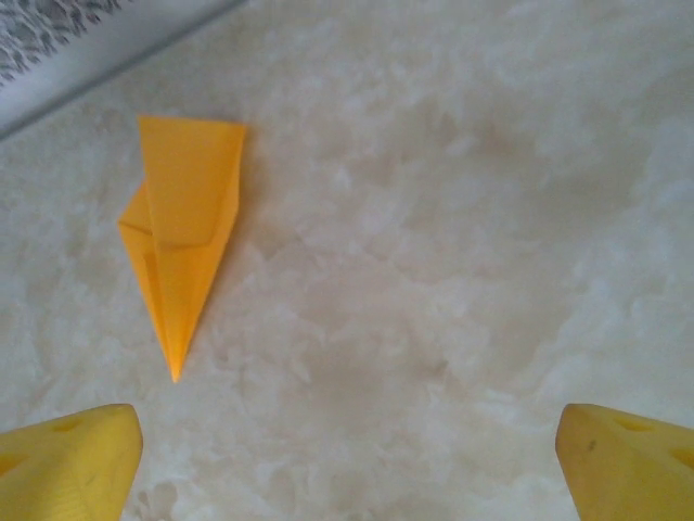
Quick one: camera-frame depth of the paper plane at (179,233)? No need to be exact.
313 mm
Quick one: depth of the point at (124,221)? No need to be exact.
344 mm
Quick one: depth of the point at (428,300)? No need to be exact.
239 mm
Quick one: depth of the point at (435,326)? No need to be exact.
233 mm
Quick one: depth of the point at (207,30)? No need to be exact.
421 mm
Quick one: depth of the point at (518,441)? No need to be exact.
199 mm
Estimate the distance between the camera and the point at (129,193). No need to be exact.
411 mm
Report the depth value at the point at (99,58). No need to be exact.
503 mm
